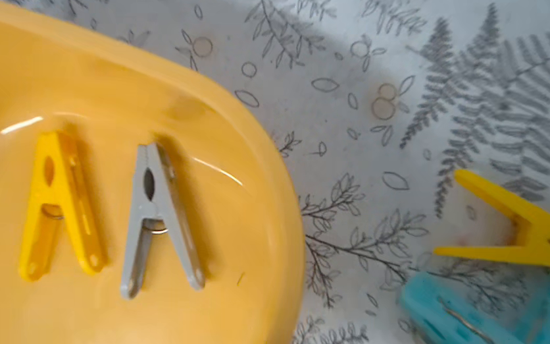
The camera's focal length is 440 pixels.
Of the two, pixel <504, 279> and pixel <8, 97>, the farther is pixel <8, 97>.
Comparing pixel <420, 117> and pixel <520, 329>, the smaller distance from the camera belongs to pixel <520, 329>.
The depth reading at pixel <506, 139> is one hundred sixty-seven millimetres.
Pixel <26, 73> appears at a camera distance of one hundred seventy-seven millimetres.
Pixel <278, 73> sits one hundred eighty-four millimetres from the camera.
